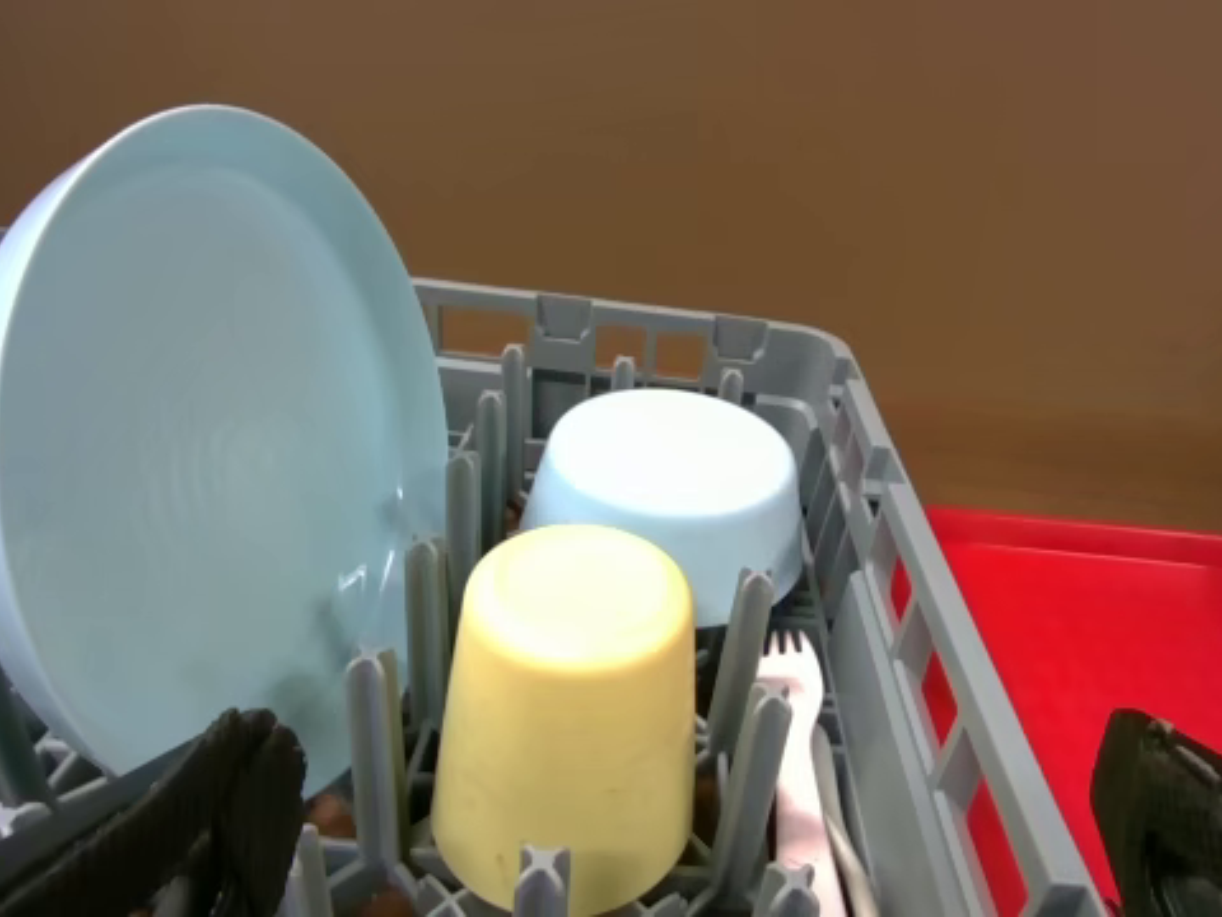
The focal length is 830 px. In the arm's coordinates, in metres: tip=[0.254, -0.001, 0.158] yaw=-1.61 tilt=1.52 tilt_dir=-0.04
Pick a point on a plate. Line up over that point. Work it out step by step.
Plate: at (197, 429)
Spot straight below the gripper: below the picture
Error right in the picture ≈ -0.132 m
Error up in the picture ≈ 0.133 m
Picture right, in the arm's axes = (cos(yaw), sin(yaw)) = (cos(-1.61), sin(-1.61)) = (-0.039, -0.999)
Picture up, in the arm's axes = (-sin(yaw), cos(yaw)) = (0.999, -0.039)
Move = error right × picture right + error up × picture up = -0.132 × (-0.039, -0.999) + 0.133 × (0.999, -0.039) = (0.138, 0.127) m
Goal = tip + move = (0.254, -0.001) + (0.138, 0.127) = (0.392, 0.126) m
Length of the move = √(0.138² + 0.127²) = 0.188 m
Lined up before the move (within 0.02 m)? 0.188 ≥ 0.02, so no
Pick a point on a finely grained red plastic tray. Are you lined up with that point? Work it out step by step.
Finely grained red plastic tray: at (1215, 632)
Spot straight below the gripper: below the picture
Error right in the picture ≈ 0.285 m
Error up in the picture ≈ 0.254 m
Picture right, in the arm's axes = (cos(yaw), sin(yaw)) = (cos(-1.61), sin(-1.61)) = (-0.039, -0.999)
Picture up, in the arm's axes = (-sin(yaw), cos(yaw)) = (0.999, -0.039)
Move = error right × picture right + error up × picture up = 0.285 × (-0.039, -0.999) + 0.254 × (0.999, -0.039) = (0.243, -0.295) m
Goal = tip + move = (0.254, -0.001) + (0.243, -0.295) = (0.497, -0.296) m
Length of the move = √(0.243² + (-0.295)²) = 0.382 m
Lined up (within 0.02 m)? 0.382 ≥ 0.02, so no
